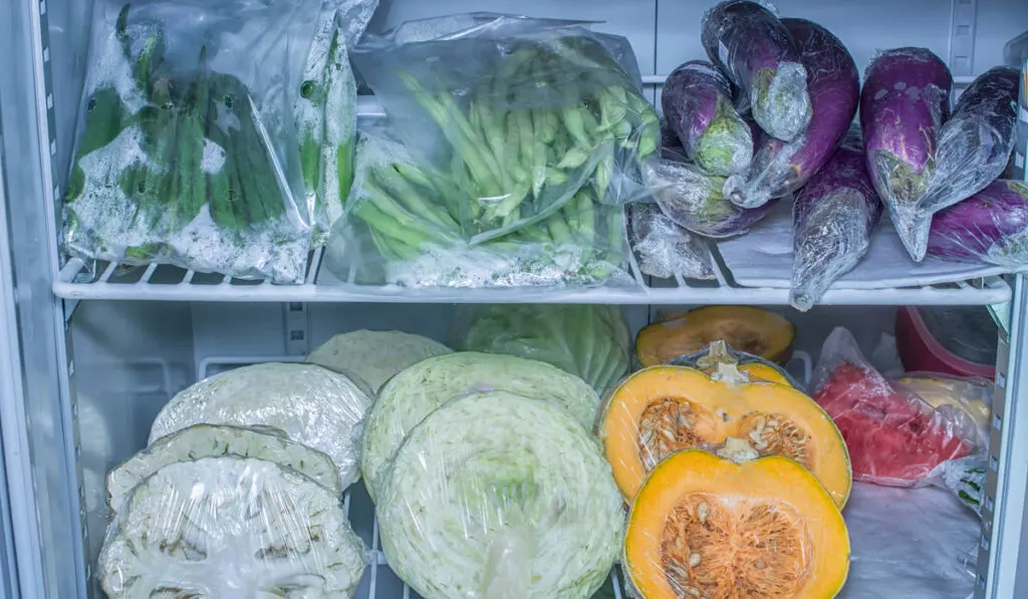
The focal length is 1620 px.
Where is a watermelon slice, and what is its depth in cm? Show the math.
Pixel: (888, 426)
Opposite edges: (822, 379), (940, 464)
Apparent size = sqrt((940 - 822)**2 + (464 - 379)**2) = 145 px
True size ~ 12.5 cm
Depth = focal length * true size / apparent size = 1620 * 12.5 / 145 = 139.7 cm
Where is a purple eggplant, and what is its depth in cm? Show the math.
Pixel: (904, 131)
Opposite edges: (906, 47), (912, 257)
Apparent size = sqrt((912 - 906)**2 + (257 - 47)**2) = 210 px
True size ~ 15.6 cm
Depth = focal length * true size / apparent size = 1620 * 15.6 / 210 = 120.3 cm
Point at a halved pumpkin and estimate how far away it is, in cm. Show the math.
Pixel: (717, 425)
Opposite edges: (601, 413), (842, 437)
Apparent size = sqrt((842 - 601)**2 + (437 - 413)**2) = 242 px
True size ~ 19.0 cm
Depth = focal length * true size / apparent size = 1620 * 19.0 / 242 = 127.2 cm
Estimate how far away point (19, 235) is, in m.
1.150
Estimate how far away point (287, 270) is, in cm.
120.0
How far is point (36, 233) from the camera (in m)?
1.176
